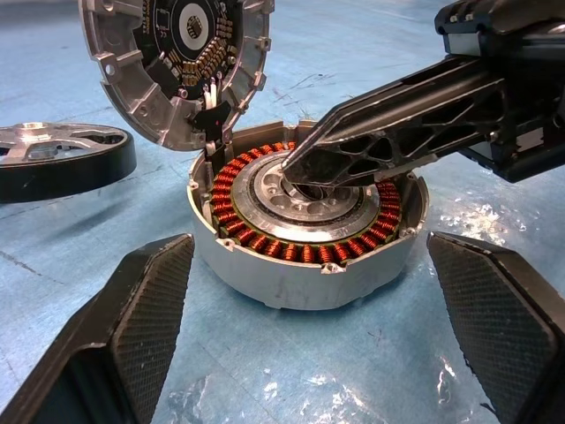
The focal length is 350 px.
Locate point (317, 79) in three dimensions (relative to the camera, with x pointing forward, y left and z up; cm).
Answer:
(31.3, -3.3, 12.2)

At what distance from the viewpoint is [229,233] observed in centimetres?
12.7

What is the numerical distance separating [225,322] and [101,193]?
0.102 metres

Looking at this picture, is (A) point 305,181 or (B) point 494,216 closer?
(A) point 305,181

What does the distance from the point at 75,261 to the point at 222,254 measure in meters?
0.071

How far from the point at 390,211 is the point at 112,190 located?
5.47 inches

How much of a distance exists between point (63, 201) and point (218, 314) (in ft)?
0.347

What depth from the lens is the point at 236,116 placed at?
166 millimetres

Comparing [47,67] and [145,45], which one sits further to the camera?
[47,67]

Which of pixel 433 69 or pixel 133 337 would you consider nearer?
pixel 133 337

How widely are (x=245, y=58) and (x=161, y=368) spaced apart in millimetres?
135

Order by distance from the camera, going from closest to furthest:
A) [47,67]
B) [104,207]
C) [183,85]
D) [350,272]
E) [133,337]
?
[133,337], [350,272], [183,85], [104,207], [47,67]

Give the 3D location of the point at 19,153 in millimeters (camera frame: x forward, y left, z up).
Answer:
(141, 106, 25)

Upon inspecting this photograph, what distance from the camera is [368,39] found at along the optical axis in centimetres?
42.7

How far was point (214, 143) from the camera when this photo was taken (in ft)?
0.509

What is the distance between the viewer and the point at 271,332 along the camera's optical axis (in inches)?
4.94

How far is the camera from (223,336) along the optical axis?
0.123 metres

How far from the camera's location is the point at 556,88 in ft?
0.345

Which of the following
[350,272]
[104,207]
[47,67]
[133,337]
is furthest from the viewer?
[47,67]

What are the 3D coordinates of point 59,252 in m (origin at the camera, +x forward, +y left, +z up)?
(0.149, 0.096, -0.016)

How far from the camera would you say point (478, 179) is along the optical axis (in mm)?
205

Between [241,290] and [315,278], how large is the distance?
1.20 inches

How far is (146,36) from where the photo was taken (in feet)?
0.382
